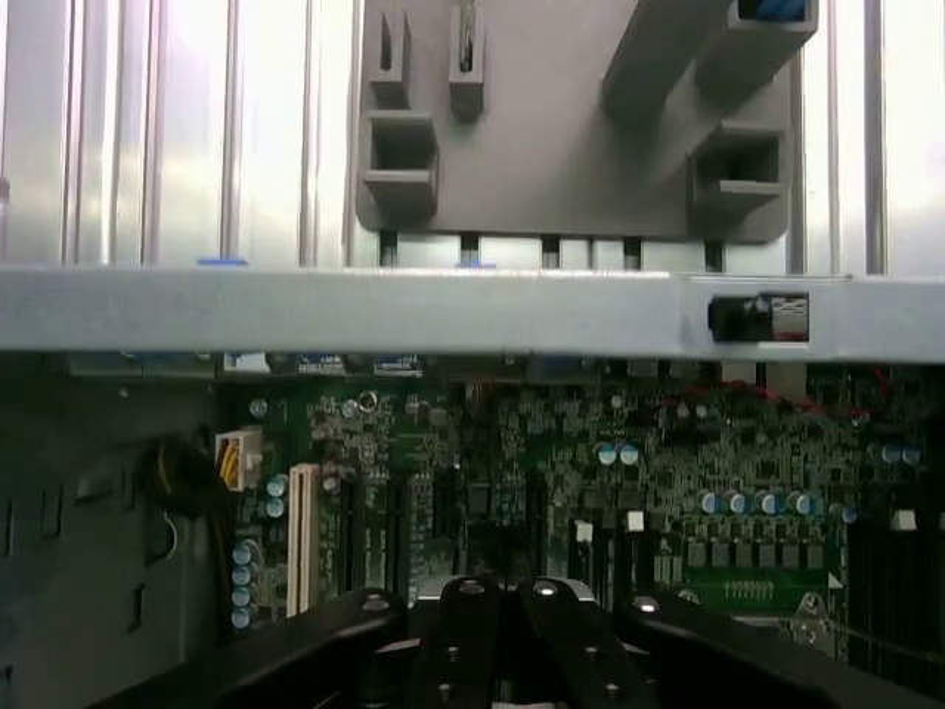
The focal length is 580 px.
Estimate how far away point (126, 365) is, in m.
0.155
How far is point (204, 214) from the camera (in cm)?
28.2
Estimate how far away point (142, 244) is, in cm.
28.0
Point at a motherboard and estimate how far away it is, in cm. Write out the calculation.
Pixel: (703, 483)
Opposite edges: (238, 497), (914, 514)
Size in the image = sqrt((914 - 238)^2 + (514 - 497)^2) = 676 px
Physical size ≈ 29.0 cm
Distance = focal length * physical size / size in the image = 580 * 29.0 / 676 = 24.9 cm
